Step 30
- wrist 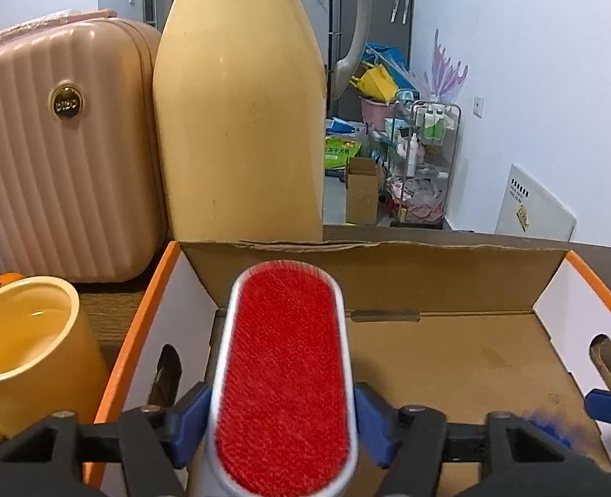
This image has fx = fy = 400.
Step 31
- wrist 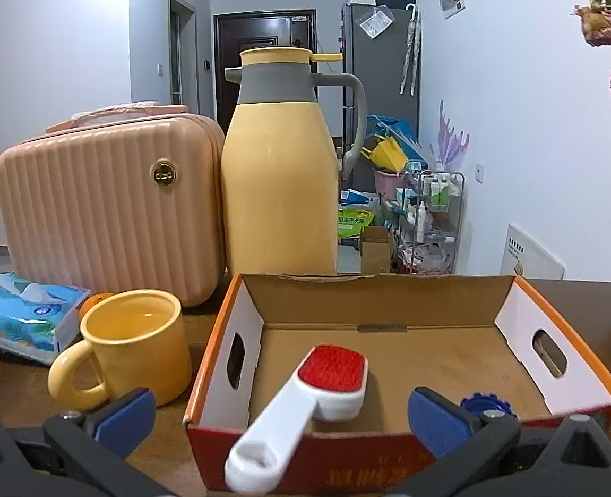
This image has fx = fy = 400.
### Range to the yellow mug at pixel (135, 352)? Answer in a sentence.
I'd estimate 294 millimetres.

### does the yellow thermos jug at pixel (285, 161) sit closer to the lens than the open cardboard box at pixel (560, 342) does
No.

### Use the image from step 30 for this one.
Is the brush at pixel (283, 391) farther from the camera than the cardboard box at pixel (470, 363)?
No.

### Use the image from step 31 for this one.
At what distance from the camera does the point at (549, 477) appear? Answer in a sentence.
That's 57 millimetres.

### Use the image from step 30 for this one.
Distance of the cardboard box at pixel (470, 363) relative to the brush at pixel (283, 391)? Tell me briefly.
Somewhere around 198 millimetres.

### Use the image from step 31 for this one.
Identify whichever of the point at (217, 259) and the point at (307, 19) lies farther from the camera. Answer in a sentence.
The more distant is the point at (307, 19).

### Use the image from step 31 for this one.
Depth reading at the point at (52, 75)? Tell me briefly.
About 2254 millimetres from the camera.

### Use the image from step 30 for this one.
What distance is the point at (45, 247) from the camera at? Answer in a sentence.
The depth is 298 millimetres.

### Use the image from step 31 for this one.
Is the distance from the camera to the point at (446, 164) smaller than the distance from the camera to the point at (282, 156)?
No.

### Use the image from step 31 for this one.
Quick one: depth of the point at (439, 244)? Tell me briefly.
About 2087 millimetres.

